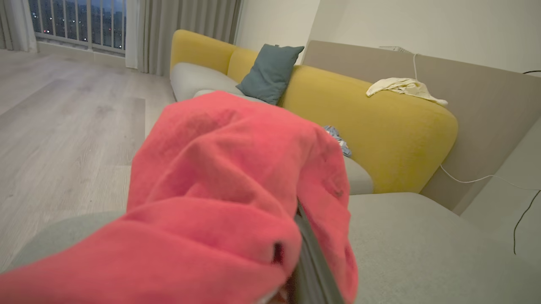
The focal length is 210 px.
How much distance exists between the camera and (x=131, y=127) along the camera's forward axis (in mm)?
1363

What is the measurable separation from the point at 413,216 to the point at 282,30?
2.226 meters

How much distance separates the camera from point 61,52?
247.5cm

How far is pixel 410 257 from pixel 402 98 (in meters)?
0.733

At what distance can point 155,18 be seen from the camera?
276.4 centimetres

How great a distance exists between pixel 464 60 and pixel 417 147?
0.749 m

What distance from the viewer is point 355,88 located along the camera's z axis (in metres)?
1.072

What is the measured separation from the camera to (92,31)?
264.6cm

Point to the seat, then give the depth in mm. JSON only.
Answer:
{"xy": [422, 245], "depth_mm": 469}

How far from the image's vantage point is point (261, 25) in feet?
8.691

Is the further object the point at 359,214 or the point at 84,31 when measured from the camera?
the point at 84,31

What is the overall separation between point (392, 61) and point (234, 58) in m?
1.762

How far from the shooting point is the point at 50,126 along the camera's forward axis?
43.59 inches

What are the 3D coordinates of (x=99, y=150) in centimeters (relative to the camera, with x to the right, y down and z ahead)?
(-86.6, -0.5, 105.2)

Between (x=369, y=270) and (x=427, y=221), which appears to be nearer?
(x=369, y=270)

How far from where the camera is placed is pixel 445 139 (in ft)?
2.780

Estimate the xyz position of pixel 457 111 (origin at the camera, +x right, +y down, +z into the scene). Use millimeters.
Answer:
(837, -181, 918)

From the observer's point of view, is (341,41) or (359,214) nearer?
(359,214)
